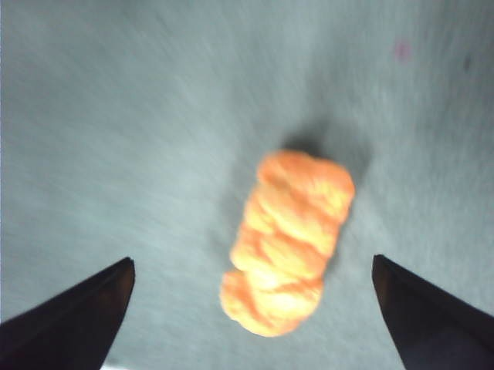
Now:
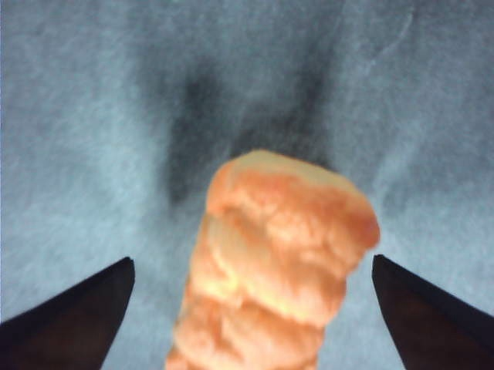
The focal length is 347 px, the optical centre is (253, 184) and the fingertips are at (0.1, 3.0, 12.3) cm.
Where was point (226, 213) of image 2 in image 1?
[269, 178]
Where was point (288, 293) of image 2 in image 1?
[299, 217]
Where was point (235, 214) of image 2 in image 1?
[274, 177]
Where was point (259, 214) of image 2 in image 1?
[287, 176]
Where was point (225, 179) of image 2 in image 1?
[270, 160]
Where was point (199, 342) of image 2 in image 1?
[246, 251]
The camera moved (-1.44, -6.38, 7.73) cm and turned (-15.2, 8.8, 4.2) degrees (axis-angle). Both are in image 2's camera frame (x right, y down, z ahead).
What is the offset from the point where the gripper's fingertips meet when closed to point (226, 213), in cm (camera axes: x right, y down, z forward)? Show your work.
Match in image 1: (269, 178)
Lens distortion: small
Without the rotation = (269, 178) rotated by (15.2, -8.8, -4.2) degrees = (211, 84)
Disparity in y = 84 − 213 = -129 px
Pixels from centre = 84 − 184 = -100 px
Depth = (focal length × move down − pixels from centre × move ahead) ÷ disparity = (347 × (-6.38) − (-100) × 7.73) ÷ (-129) = (-2213.86 − (-773)) ÷ (-129) = -1440.86 ÷ (-129) = 11.2 cm
Right of the camera = (x − centre x) × depth ÷ focal length = (226 − 253) × 11.2 ÷ 347 = -0.9 cm
Down from the camera = (y − centre y) × depth ÷ focal length = (213 − 184) × 11.2 ÷ 347 = 0.9 cm
Offset = (right, down, depth) − fingertips = (-0.9, 0.9, 11.2) − (0.1, 3.0, 12.3) = (-1.0, -2.1, -1.1) cm
Between the fingers? no
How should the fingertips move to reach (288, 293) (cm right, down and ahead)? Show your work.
Match in image 1: (299, 217)
Lens distortion: small
Without the rotation = (299, 217) rotated by (15.2, -8.8, -4.2) degrees = (244, 123)
Disparity in y = 123 − 293 = -170 px
Pixels from centre = 123 − 184 = -61 px
Depth = (focal length × move down − pixels from centre × move ahead) ÷ disparity = (347 × (-6.38) − (-61) × 7.73) ÷ (-170) = (-2213.86 − (-471.53)) ÷ (-170) = -1742.33 ÷ (-170) = 10.2 cm
Right of the camera = (x − centre x) × depth ÷ focal length = (288 − 253) × 10.2 ÷ 347 = 1.0 cm
Down from the camera = (y − centre y) × depth ÷ focal length = (293 − 184) × 10.2 ÷ 347 = 3.2 cm
Offset = (right, down, depth) − fingertips = (1.0, 3.2, 10.2) − (0.1, 3.0, 12.3) = (0.9, 0.2, -2.1) cm
Between the fingers? yes
